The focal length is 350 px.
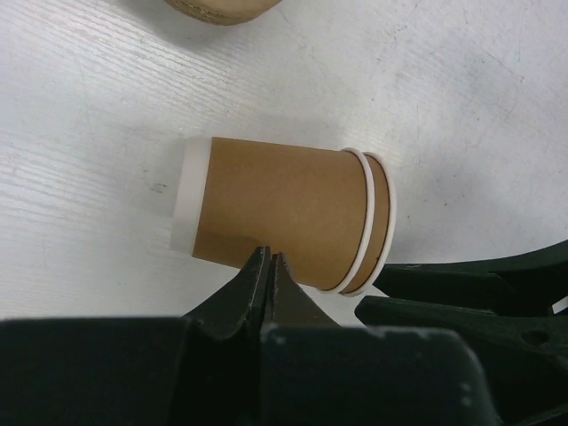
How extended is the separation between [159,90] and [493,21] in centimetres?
25.3

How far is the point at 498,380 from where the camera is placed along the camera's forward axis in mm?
153

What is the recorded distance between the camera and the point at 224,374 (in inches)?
2.02

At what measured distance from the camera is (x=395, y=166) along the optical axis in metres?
0.270

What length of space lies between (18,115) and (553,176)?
0.437 m

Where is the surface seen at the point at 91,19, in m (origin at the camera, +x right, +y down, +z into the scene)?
(-0.097, -0.101, 0.176)

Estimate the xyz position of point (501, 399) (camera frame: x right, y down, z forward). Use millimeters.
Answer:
(99, 82, 155)

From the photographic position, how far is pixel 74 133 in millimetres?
188

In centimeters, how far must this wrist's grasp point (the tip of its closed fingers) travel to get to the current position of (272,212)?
2.4

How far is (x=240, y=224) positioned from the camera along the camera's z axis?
6.48 inches

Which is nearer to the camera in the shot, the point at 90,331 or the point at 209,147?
the point at 90,331

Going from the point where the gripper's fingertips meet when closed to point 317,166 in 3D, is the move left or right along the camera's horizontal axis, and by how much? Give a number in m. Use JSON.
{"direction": "right", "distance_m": 0.022}

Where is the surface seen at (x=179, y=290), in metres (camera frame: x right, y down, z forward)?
(-0.069, 0.050, 0.236)

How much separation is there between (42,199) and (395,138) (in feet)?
0.772

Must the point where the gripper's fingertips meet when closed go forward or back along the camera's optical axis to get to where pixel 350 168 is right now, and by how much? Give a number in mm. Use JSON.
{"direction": "forward", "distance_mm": 26}

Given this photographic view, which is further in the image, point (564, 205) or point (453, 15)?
point (564, 205)

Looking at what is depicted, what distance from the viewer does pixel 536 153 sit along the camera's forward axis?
324mm

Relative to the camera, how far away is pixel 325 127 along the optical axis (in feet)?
0.787

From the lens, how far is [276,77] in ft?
0.715

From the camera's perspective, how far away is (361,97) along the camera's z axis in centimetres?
24.3

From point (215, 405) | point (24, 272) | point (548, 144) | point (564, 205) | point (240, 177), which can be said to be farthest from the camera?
point (564, 205)

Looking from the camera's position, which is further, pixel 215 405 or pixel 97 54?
pixel 97 54

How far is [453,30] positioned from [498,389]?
23.8 cm

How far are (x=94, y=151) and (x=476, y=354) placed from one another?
21.8 centimetres

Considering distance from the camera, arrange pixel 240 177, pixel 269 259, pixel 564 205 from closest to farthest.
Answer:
pixel 269 259 → pixel 240 177 → pixel 564 205

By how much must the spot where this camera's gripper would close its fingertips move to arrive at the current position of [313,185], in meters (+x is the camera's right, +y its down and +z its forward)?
(0.020, -0.032, 0.018)

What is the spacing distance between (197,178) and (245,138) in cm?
6.9
